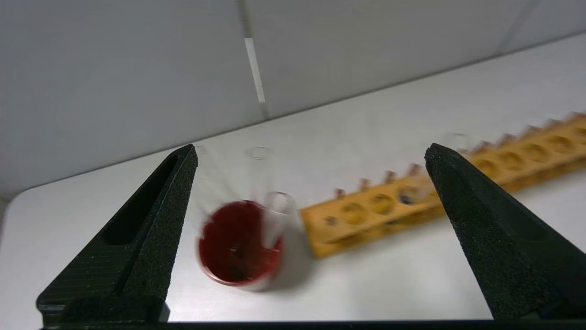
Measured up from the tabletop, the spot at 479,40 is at 2 inches.
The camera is 15 inches above the tabletop.
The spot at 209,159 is 0 inches above the tabletop.
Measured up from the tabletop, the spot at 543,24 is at 2 inches.
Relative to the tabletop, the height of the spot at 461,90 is 0 inches.
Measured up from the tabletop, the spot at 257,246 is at 1 inch.
